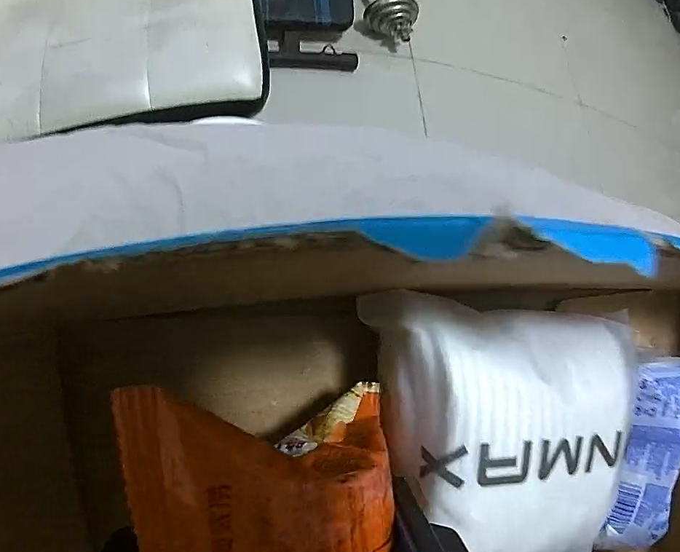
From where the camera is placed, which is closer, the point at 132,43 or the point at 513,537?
the point at 513,537

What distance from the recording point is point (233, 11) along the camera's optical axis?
1.621 ft

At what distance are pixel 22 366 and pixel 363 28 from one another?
1126 millimetres

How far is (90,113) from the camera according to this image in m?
0.440

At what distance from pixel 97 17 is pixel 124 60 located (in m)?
0.096

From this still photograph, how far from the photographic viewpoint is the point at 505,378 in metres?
0.119

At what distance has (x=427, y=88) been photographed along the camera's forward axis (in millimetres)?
1026

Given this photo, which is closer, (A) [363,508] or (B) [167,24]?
(A) [363,508]

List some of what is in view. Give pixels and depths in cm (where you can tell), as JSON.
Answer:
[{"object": "white cloth-covered table", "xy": [60, 196]}, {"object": "orange snack bag", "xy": [271, 531], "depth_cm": 6.8}]

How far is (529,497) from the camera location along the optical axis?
115 millimetres

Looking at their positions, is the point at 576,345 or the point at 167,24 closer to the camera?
the point at 576,345

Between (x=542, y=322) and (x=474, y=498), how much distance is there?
61 millimetres

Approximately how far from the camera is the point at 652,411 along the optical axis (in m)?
0.150

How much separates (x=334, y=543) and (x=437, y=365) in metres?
0.059

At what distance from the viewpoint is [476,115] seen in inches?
41.43

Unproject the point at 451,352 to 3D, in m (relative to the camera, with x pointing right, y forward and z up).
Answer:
(0.031, 0.119, -0.020)

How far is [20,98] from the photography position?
0.416 meters

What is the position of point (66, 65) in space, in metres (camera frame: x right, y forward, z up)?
(-0.316, 0.435, 0.282)
